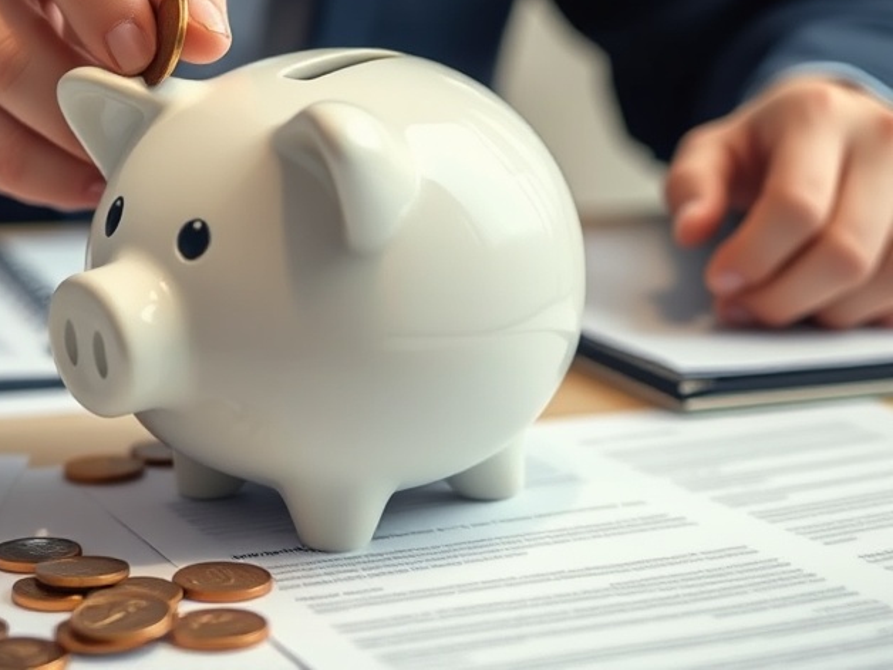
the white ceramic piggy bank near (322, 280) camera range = 46.2 cm
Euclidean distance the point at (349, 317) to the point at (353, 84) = 6.2 cm
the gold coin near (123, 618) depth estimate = 44.7 cm
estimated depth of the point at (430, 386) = 47.1 cm
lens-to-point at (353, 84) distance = 48.8 cm
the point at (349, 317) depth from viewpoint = 46.2 cm
